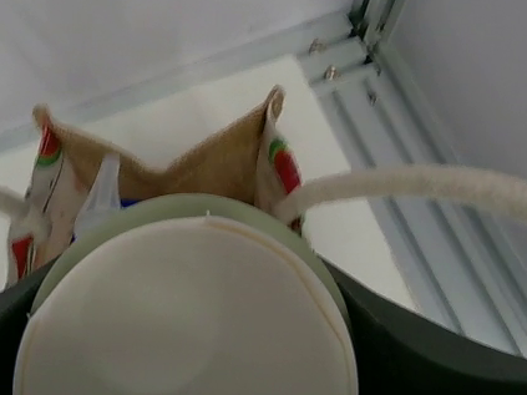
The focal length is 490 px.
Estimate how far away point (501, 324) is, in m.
0.344
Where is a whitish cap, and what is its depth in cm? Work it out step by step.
Location: (186, 369)
Endpoints: (19, 349), (353, 349)
Size in the image = 353 - 19 = 334 px
True size ≈ 5.5 cm
Distance = focal length * true size / size in the image = 490 * 5.5 / 334 = 8.1 cm
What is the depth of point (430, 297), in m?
0.351
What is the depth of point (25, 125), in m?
0.411
